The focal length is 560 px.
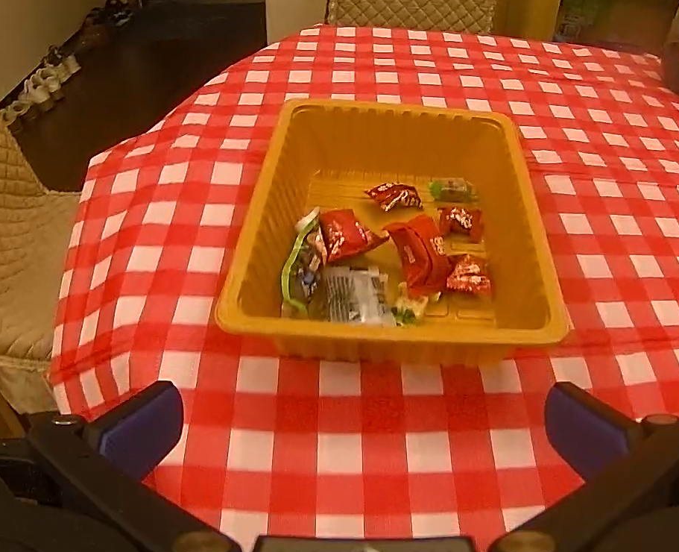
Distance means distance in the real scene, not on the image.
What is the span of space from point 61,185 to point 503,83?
1.600 m

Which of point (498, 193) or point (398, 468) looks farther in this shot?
point (498, 193)

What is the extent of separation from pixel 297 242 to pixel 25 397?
0.712 metres

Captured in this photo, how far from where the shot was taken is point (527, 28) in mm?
1312

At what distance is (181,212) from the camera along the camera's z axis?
1.605 feet

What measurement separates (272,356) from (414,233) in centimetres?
13.9

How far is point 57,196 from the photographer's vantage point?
41.22 inches

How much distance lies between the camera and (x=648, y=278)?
1.441 ft

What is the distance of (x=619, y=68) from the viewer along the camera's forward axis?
754 mm

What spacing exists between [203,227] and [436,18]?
109.9 cm

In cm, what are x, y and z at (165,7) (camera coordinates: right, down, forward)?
(-106.4, -159.6, 295.7)

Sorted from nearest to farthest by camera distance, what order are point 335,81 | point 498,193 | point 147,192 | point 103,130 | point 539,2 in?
point 498,193, point 147,192, point 335,81, point 539,2, point 103,130

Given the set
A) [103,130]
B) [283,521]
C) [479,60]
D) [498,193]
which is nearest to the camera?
[283,521]

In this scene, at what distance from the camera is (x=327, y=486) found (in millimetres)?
319

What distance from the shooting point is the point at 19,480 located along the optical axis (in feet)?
0.276

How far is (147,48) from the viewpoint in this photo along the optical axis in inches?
100.41

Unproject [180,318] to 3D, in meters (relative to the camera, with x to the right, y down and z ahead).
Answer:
(-0.119, 0.032, 0.404)

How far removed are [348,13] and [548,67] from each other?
0.730 m

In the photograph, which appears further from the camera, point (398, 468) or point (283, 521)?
point (398, 468)

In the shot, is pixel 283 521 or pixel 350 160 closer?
pixel 283 521

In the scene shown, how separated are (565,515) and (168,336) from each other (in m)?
0.361

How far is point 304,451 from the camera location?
1.100 ft

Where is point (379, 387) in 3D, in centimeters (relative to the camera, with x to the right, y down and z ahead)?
(2.6, 7.5, 36.7)
